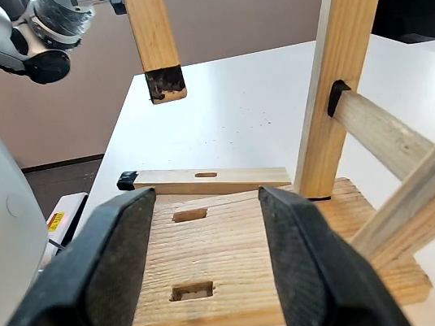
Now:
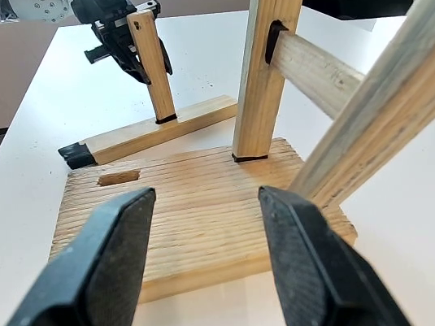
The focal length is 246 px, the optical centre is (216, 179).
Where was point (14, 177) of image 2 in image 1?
hidden
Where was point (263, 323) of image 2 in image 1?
out of view
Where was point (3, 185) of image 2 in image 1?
hidden
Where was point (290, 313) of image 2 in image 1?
on the gripper
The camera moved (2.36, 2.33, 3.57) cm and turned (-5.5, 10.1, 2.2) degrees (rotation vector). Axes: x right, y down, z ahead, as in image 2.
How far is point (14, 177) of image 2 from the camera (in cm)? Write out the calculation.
Same point in image 1: hidden, so can't triangulate
Depth by eye ≈ 27.0 cm
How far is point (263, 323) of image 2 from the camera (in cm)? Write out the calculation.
Same point in image 1: out of view, so can't triangulate
Depth by eye ≈ 15.9 cm
